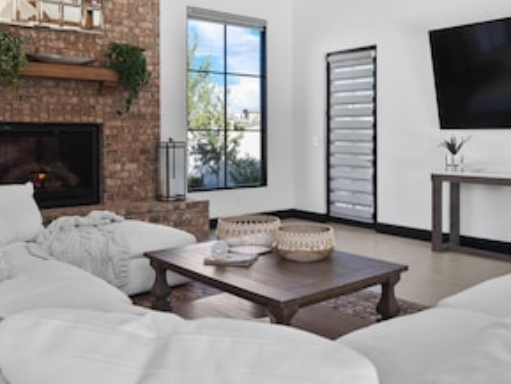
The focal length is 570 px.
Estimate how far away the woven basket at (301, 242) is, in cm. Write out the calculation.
Edge pixels: (274, 241), (335, 244)
True size ~ 34.6 cm
Size in the image = sqrt((335 - 274)**2 + (244 - 241)**2) = 61 px
Distance from the camera = focal length * true size / size in the image = 570 * 34.6 / 61 = 323.3 cm
